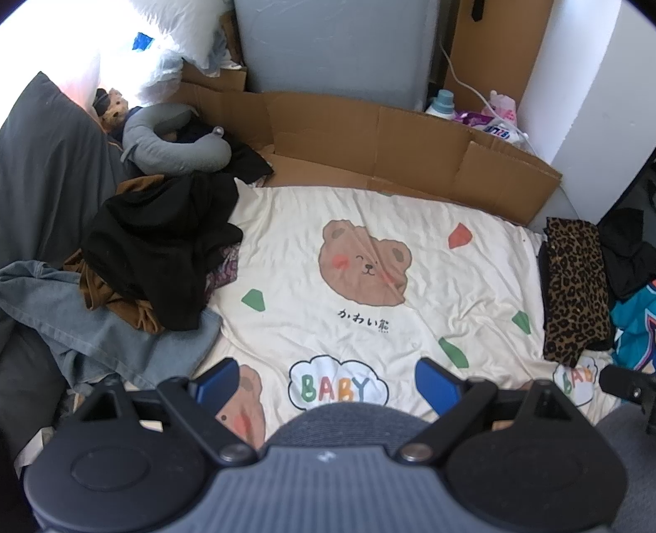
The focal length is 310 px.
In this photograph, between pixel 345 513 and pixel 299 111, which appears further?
pixel 299 111

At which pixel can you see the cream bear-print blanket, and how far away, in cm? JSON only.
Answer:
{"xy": [371, 296], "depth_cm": 59.9}

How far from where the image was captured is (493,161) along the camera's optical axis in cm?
57.3

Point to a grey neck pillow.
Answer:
(172, 142)

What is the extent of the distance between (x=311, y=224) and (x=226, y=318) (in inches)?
11.01

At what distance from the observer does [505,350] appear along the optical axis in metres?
0.521

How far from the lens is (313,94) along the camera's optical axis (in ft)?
2.138

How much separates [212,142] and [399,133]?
1.496ft

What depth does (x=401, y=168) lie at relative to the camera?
737 millimetres

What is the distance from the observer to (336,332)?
1.845ft

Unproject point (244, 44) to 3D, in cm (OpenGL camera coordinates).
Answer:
(-20.6, 55.4, -59.3)

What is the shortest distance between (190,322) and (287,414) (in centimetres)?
24.5

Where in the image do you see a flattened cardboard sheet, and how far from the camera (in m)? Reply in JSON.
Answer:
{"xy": [391, 142], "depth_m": 0.689}

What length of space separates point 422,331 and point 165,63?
0.839m

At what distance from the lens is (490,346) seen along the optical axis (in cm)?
52.9

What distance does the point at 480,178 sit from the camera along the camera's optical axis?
635 mm

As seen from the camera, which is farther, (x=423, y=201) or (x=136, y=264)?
(x=423, y=201)

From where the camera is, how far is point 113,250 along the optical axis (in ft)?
1.517

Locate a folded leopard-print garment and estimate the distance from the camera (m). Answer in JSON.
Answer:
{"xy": [574, 283], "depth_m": 0.507}

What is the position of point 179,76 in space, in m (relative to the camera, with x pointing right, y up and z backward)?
(-0.367, 0.479, -0.590)

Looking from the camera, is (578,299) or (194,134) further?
(194,134)

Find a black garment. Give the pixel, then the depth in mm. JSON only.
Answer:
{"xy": [163, 250], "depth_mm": 525}
